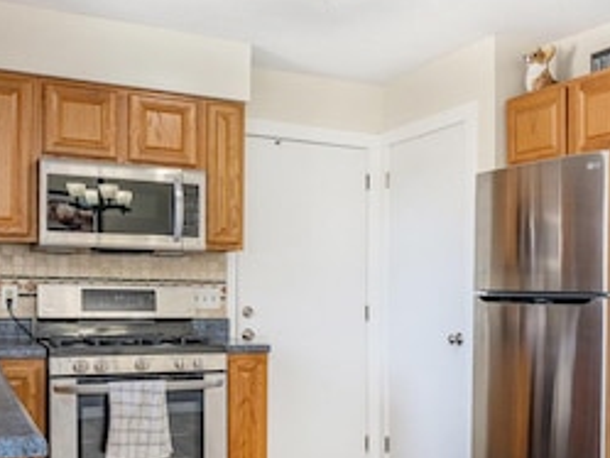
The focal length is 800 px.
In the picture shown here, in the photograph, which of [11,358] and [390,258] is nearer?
[11,358]

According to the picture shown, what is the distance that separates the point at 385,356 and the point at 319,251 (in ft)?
2.43

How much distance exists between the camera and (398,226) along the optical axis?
4.68 metres

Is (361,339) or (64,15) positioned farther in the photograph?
(361,339)

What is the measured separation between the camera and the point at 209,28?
13.4 ft

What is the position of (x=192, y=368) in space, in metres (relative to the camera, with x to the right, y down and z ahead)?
(-0.51, 0.65, 3.72)

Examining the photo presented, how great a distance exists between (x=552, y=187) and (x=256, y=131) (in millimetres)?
1965

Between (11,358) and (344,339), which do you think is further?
(344,339)

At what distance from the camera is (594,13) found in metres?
3.57

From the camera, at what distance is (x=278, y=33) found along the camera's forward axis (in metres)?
4.09

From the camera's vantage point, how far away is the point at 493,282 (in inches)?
139

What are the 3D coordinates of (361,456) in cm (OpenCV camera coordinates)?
(34, 137, 470)

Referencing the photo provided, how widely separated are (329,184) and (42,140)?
5.30 ft

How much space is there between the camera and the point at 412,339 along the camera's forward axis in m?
4.48

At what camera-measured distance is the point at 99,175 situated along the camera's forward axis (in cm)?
396

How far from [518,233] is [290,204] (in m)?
1.65

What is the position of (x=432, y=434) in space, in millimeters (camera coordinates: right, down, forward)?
(704, 1135, 4268)

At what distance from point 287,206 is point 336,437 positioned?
1.38m

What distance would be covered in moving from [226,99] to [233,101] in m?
0.04

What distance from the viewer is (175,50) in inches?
165

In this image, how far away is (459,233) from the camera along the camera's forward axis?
13.5 ft
